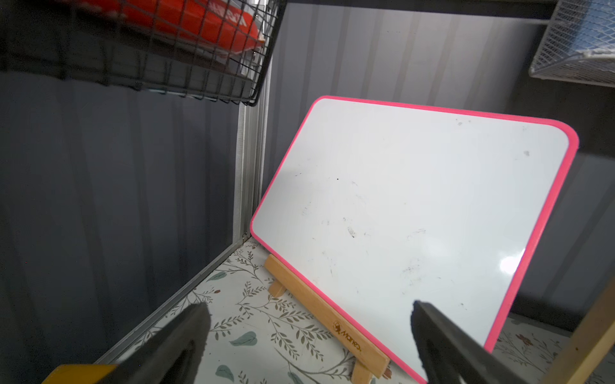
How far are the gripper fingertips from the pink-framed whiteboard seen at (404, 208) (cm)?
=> Looks like 20.9 cm.
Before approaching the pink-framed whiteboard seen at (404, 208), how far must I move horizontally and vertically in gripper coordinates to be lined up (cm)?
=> Move the gripper 12.0 cm right and 4.9 cm down.
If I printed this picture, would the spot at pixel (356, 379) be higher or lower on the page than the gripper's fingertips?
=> The spot at pixel (356, 379) is lower in the picture.
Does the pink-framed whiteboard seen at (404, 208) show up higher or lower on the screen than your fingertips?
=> In the photo, the pink-framed whiteboard seen at (404, 208) appears higher than the fingertips.
